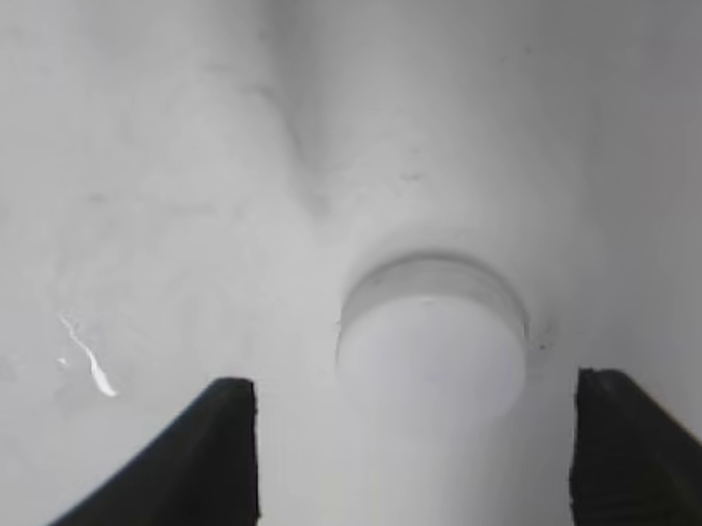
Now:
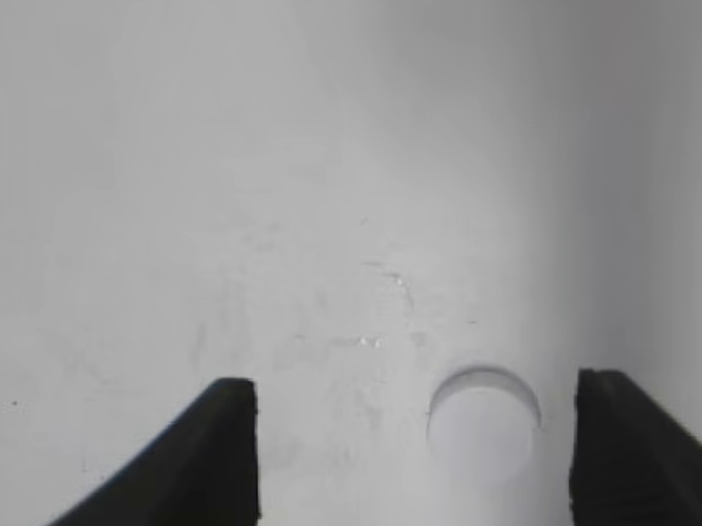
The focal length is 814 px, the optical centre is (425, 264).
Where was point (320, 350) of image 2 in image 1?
[142, 224]
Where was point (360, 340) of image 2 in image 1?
[212, 207]
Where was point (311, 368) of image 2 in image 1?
[132, 254]
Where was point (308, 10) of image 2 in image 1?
out of view
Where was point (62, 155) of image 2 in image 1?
out of view
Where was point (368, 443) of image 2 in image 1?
[246, 367]
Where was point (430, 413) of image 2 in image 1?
[344, 328]
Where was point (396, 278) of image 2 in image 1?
[269, 97]
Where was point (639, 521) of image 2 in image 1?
on the gripper
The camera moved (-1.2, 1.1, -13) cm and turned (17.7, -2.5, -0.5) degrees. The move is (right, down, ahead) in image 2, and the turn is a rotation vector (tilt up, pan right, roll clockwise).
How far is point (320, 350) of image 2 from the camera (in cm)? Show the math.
Match in image 1: (142, 224)
Lens distortion: small
With the camera's turn undone = (142, 224) rotated by (-17.7, 2.5, 0.5) degrees = (172, 477)
Disparity in x = 172 - 320 = -148 px
Pixels from centre = 172 - 425 = -253 px
Depth = (focal length * move right - pixels from centre * move ahead) / disparity = (814 * (-1.2) - (-253) * (-13)) / (-148) = (-976.8 - 3289) / (-148) = -4265.8 / (-148) = 28.8 cm
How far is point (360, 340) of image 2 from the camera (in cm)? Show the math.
Match in image 1: (212, 207)
Lens distortion: small
With the camera's turn undone = (212, 207) rotated by (-17.7, 2.5, 0.5) degrees = (244, 460)
Disparity in y = 460 - 340 = 120 px
Pixels from centre = 460 - 264 = 196 px
Depth = (focal length * move down - pixels from centre * move ahead) / disparity = (814 * 1.1 - 196 * (-13)) / 120 = (895.4 - (-2548)) / 120 = 3443.4 / 120 = 28.7 cm
